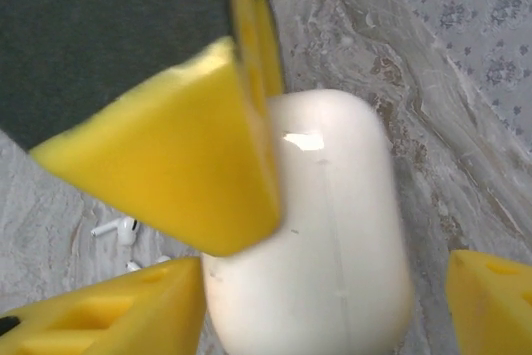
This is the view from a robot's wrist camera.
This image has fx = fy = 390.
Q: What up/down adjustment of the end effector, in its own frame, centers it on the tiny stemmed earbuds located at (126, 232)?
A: Down: 12.7 centimetres.
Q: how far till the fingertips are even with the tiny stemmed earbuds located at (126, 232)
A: Approx. 15.5 centimetres.
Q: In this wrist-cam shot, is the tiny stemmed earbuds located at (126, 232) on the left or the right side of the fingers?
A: Left.
